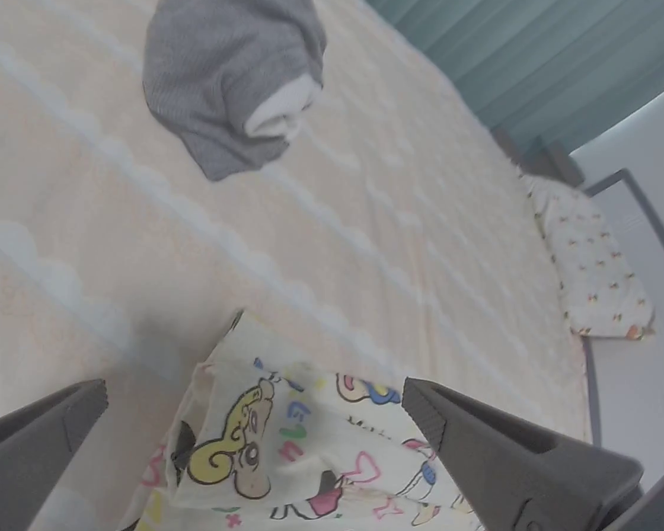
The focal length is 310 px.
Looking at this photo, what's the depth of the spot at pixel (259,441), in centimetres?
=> 11.3
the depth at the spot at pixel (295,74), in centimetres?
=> 17.9
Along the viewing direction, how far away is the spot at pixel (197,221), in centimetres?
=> 16.2
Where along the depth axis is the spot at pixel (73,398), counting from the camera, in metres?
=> 0.061
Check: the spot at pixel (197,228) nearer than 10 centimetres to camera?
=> No
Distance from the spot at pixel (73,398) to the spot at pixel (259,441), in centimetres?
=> 7.4
